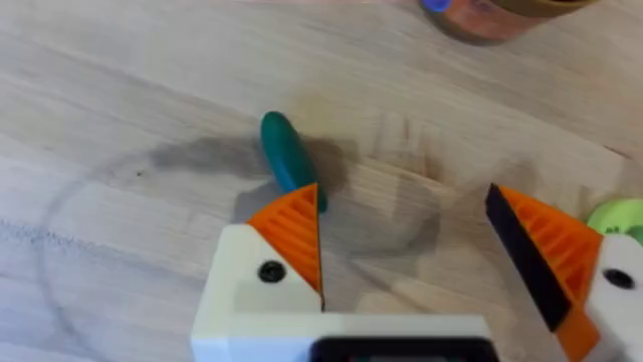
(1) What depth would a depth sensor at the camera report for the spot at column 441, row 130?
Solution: approx. 0.342 meters
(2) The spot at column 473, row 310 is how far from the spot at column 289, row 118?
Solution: approx. 0.249 meters
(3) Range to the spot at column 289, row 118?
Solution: approx. 0.318 meters
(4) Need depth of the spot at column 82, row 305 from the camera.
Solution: approx. 0.290 meters
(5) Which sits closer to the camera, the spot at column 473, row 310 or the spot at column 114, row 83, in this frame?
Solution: the spot at column 114, row 83
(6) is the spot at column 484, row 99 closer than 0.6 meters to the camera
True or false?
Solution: true
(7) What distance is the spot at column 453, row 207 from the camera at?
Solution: approx. 0.344 meters
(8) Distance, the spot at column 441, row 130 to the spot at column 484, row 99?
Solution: approx. 0.054 meters
